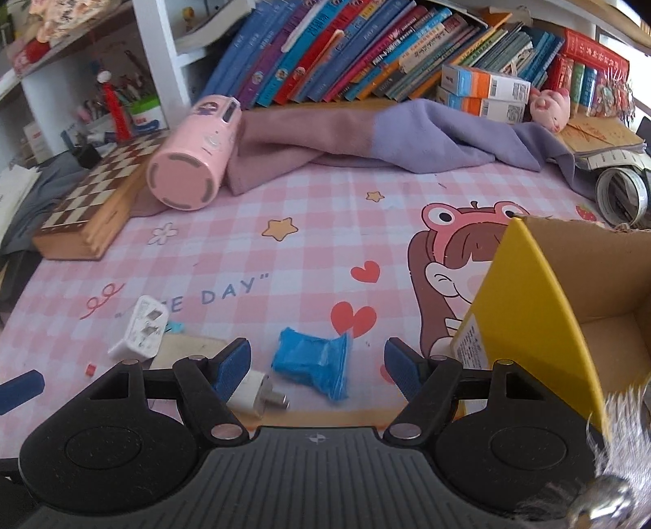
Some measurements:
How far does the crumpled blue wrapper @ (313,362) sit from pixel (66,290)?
315 millimeters.
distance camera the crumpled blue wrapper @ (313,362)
182 millimeters.
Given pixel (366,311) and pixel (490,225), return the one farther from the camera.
Pixel (490,225).
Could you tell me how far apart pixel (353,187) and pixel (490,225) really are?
159 millimeters.
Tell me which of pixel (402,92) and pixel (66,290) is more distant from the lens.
Pixel (402,92).
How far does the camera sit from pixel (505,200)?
308 millimeters.
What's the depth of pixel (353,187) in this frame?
338 millimeters.
